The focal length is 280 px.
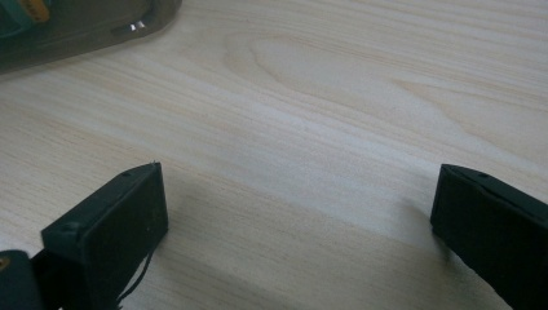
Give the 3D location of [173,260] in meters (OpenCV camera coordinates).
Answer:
(-0.033, 0.035, 0.092)

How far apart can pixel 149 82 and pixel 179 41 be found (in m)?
0.027

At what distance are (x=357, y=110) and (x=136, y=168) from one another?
0.088 m

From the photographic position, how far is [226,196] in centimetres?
10.2

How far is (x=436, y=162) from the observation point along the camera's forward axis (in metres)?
0.108

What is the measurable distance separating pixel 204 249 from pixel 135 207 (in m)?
0.036

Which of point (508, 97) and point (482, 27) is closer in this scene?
point (508, 97)

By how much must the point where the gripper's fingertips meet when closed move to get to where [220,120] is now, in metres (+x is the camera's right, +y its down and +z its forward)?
(-0.031, -0.021, 0.005)

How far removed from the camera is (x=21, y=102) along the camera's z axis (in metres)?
0.123

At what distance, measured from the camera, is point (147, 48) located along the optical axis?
0.137 m

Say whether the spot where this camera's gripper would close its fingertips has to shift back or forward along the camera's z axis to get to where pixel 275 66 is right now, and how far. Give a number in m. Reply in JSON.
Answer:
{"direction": "forward", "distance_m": 0.019}

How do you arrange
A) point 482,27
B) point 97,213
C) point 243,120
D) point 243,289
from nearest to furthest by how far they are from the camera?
point 97,213 → point 243,289 → point 243,120 → point 482,27

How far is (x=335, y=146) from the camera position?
0.366ft

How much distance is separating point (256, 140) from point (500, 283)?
0.277 feet

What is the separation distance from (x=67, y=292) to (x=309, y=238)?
0.219 feet

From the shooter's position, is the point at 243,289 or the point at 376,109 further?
the point at 376,109

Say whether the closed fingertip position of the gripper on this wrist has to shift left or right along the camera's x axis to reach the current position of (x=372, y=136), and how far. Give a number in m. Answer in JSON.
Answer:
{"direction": "right", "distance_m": 0.031}

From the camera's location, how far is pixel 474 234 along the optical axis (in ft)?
0.231

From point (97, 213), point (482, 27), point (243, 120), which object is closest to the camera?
point (97, 213)

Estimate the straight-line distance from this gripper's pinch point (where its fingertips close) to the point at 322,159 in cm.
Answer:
1.2

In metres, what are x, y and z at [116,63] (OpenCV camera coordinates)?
(-0.074, -0.043, 0.132)

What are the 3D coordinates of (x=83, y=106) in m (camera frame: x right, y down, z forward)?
(-0.083, -0.021, 0.121)

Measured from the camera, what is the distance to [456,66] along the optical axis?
0.130 m

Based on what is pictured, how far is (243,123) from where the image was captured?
117 millimetres

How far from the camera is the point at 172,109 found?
12.0 cm

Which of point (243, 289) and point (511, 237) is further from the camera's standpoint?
point (243, 289)

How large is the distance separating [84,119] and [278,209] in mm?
91
